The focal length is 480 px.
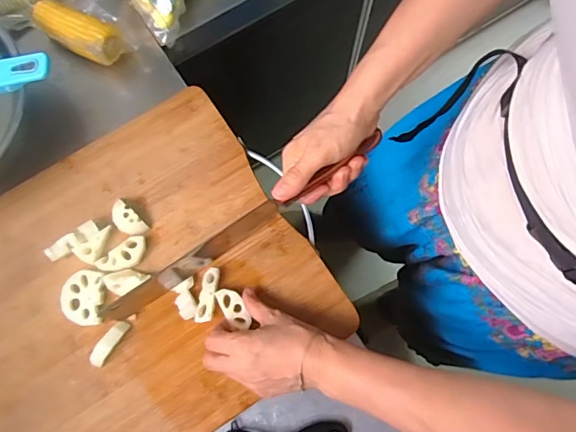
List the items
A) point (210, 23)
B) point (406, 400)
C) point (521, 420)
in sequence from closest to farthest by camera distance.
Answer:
1. point (521, 420)
2. point (406, 400)
3. point (210, 23)

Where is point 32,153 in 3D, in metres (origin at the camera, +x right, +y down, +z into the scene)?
(-0.314, -0.077, 0.589)

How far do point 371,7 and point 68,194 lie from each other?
62.5 centimetres

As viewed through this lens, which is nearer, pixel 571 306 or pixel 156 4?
pixel 571 306

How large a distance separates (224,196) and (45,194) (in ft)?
0.681

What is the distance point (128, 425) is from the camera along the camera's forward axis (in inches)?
19.09

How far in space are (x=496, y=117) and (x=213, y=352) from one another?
0.330 meters

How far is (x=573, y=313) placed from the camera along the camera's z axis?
0.387 m

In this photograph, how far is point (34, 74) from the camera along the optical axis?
438 mm

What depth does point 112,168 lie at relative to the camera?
0.563 metres

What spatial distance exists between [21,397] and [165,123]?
1.101 ft

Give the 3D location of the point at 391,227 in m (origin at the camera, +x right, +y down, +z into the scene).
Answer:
(0.135, 0.015, 0.628)

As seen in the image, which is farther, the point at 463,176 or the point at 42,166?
the point at 42,166

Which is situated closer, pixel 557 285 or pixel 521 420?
pixel 521 420

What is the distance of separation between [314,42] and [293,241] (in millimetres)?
463

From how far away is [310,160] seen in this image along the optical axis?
0.408 metres

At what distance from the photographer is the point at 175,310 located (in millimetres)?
514

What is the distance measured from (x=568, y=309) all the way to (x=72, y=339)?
0.475 meters

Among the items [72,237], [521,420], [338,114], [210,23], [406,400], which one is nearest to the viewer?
[521,420]

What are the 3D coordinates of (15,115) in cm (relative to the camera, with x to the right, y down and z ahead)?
(-29.1, -10.7, 51.1)

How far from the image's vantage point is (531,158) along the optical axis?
0.336 meters

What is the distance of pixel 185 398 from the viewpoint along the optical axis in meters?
0.492

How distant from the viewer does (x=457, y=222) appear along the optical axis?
0.448m
